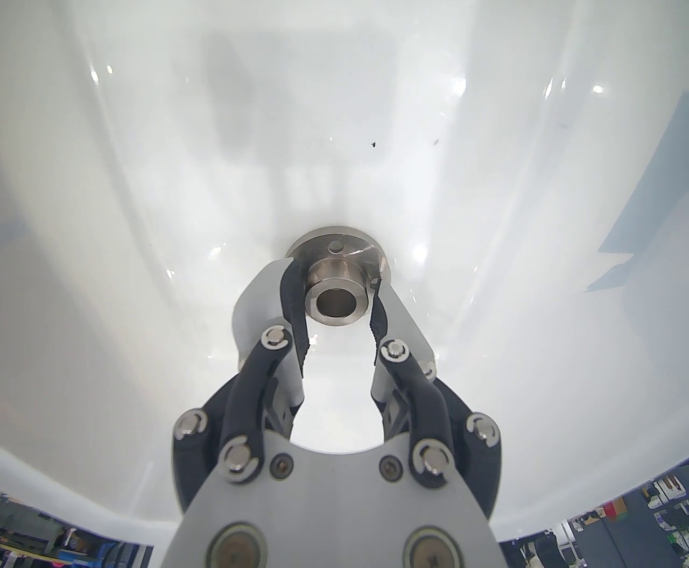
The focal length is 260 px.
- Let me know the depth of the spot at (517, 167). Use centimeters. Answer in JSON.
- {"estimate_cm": 10.7}
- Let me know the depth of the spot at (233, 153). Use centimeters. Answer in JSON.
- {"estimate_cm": 10.1}
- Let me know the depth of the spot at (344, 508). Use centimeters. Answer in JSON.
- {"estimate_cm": 5.1}
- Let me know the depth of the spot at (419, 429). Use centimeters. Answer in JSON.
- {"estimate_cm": 6.5}
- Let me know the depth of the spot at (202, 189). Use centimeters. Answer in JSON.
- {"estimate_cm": 10.9}
